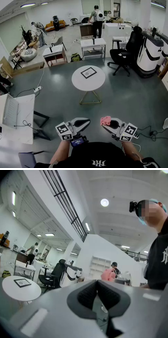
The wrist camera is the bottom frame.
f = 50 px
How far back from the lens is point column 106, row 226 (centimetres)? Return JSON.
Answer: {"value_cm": 491.2}
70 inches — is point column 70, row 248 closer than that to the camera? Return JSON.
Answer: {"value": false}
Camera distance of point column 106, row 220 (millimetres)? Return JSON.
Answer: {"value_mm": 4314}
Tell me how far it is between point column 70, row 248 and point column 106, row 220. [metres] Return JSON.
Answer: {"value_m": 4.397}
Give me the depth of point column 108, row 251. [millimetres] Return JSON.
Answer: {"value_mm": 2914}
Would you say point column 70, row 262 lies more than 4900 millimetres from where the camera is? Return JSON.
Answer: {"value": false}
